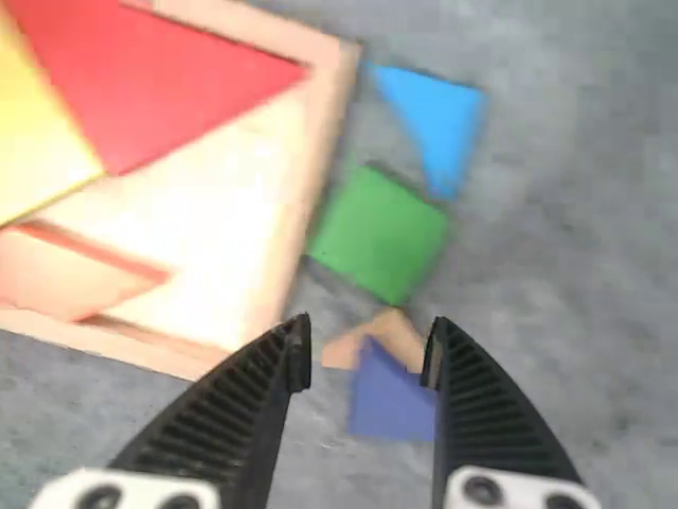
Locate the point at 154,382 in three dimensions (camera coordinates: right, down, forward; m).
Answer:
(-0.067, 0.050, 0.180)

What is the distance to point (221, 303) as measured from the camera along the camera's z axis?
0.555ft

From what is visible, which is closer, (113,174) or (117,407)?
(113,174)

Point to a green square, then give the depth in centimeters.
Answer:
(381, 228), 15.8 centimeters

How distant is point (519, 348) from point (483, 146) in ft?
0.249

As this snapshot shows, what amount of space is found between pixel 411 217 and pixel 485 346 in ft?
0.197

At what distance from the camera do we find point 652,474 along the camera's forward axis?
0.641ft

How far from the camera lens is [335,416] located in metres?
0.186

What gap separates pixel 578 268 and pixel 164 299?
14.7 cm

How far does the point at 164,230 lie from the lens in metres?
0.163

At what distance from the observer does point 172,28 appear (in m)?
0.137

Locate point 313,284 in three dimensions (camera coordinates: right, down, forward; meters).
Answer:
(-0.007, 0.013, 0.172)

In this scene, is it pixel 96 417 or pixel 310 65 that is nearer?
pixel 310 65

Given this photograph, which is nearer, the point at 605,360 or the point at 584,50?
the point at 584,50

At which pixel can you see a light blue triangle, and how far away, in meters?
(434, 117), 0.149 meters

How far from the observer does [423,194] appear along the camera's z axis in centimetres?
16.4

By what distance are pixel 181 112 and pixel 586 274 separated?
0.147 metres

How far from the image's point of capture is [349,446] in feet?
0.622

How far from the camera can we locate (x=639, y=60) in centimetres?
15.3
